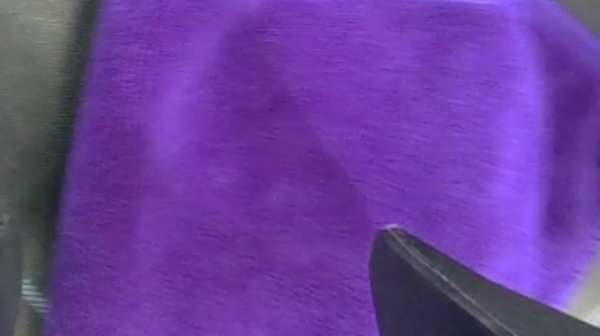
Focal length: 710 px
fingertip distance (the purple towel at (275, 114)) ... 34 millimetres
